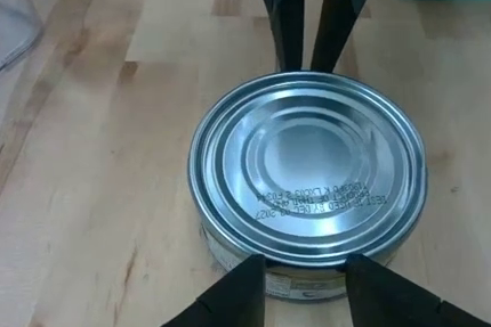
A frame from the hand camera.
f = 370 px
sensor-to-tuna can distance = 12.3 cm
the tuna can physical width = 7.5 cm
